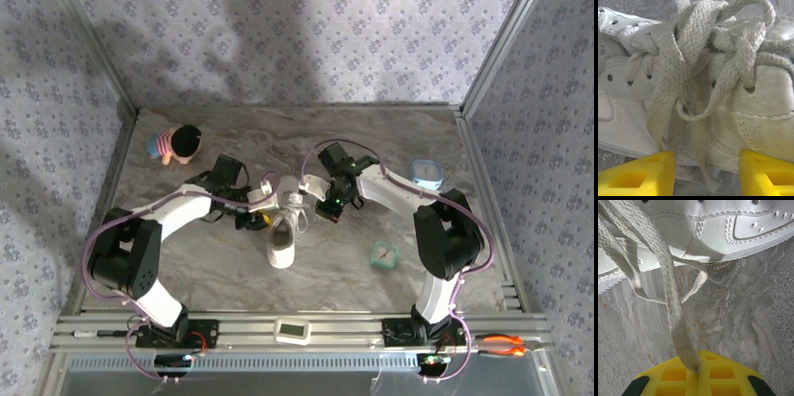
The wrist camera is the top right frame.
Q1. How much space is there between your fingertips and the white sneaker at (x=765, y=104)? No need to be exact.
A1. 0.05m away.

